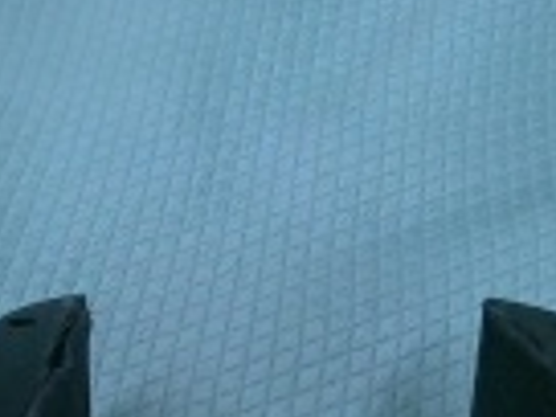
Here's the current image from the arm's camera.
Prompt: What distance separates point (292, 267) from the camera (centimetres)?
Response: 10.9

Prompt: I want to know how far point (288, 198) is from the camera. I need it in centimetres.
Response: 11.8

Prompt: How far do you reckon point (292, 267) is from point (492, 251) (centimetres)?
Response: 2.5

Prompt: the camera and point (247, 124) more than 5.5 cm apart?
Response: Yep

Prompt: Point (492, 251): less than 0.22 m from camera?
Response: Yep

